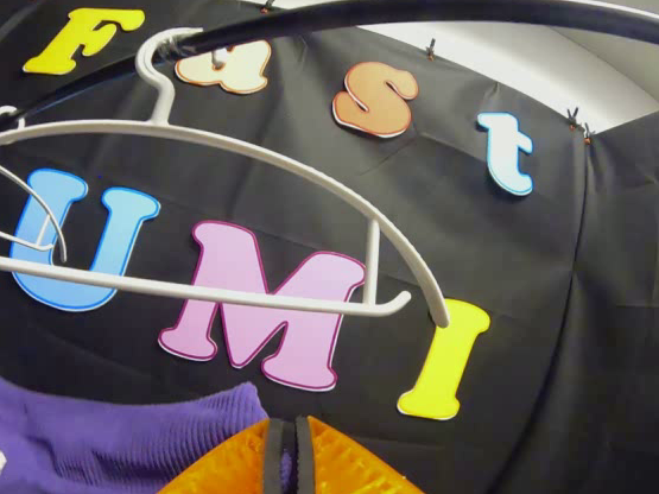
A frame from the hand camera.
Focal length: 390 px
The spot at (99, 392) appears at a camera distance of 22.2in.
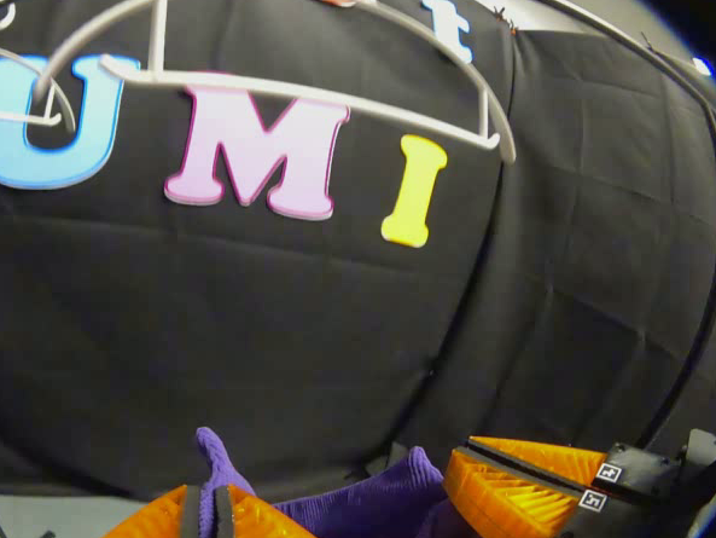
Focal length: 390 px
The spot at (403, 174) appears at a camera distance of 33.7in.
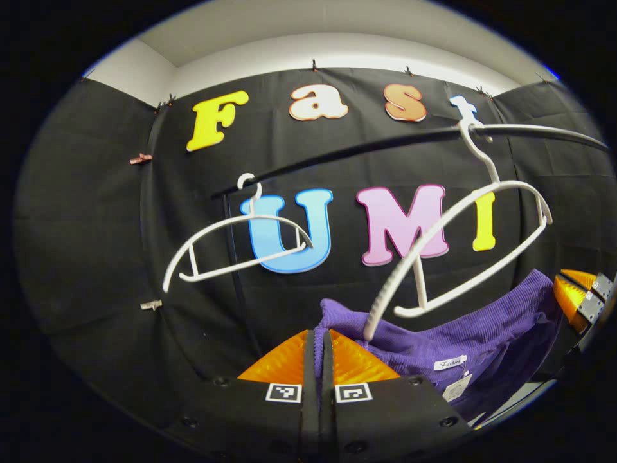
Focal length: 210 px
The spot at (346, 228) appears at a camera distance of 26.5in.
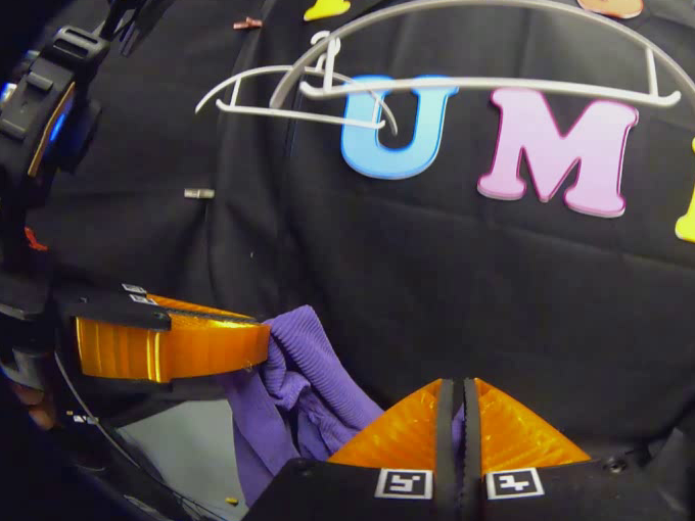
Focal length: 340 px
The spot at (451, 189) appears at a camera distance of 27.9in.
